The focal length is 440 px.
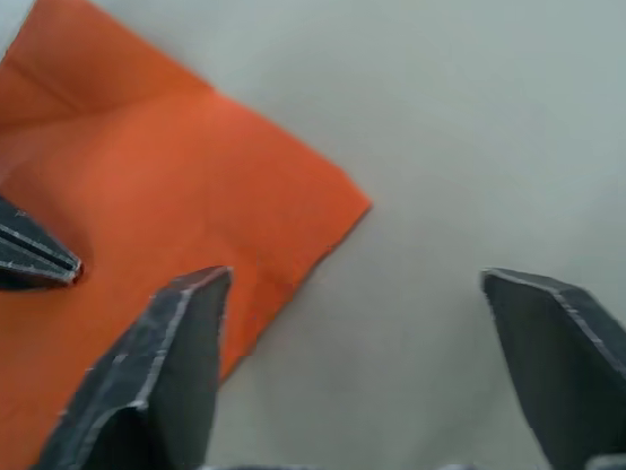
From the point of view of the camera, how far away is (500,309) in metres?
0.094

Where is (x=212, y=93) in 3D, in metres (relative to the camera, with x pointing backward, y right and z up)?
(-0.152, -0.034, 0.049)

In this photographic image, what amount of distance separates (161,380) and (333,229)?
0.236 ft

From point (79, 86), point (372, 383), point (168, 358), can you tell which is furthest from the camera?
point (79, 86)

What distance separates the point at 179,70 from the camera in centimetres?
15.8

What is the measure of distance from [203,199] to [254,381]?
56 mm

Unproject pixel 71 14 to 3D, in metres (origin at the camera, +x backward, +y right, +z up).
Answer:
(-0.164, -0.090, 0.082)

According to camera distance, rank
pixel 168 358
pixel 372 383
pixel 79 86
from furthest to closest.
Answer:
pixel 79 86
pixel 372 383
pixel 168 358

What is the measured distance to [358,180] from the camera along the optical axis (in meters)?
0.128

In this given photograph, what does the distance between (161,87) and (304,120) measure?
2.28 inches

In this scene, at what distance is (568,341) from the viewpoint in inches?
2.75

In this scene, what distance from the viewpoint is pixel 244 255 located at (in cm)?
12.8

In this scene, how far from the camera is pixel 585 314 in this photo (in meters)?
0.069

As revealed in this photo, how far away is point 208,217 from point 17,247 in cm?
5.3

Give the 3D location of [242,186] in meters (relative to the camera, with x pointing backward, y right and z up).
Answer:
(-0.135, -0.021, 0.015)

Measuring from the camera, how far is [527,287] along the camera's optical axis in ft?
0.273

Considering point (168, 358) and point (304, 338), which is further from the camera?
point (304, 338)

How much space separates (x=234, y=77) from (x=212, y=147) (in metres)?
0.030

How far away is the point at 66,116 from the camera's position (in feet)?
0.540

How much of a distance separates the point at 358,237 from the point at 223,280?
42 millimetres

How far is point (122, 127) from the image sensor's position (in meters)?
0.157

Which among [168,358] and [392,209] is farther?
[392,209]

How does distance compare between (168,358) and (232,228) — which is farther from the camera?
(232,228)
